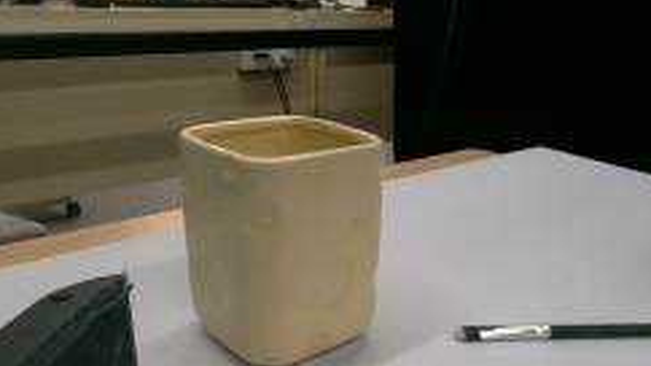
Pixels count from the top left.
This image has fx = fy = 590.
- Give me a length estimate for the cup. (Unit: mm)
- At its longest, the cup measures roughly 137 mm.
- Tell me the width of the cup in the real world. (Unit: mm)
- Width-wise, the cup comes in at 97 mm.
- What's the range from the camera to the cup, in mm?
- In camera coordinates, the cup has a depth of 252 mm.
